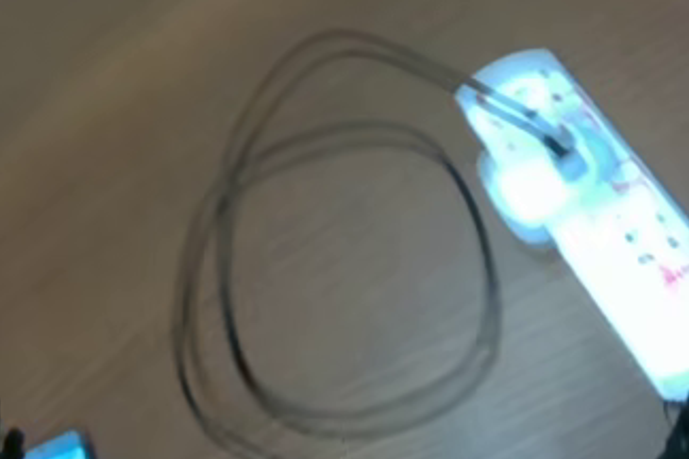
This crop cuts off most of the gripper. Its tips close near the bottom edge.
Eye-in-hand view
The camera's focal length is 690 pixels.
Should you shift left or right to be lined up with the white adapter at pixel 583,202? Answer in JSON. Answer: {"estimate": "right"}
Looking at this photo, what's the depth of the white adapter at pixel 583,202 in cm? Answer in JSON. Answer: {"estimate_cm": 36.6}
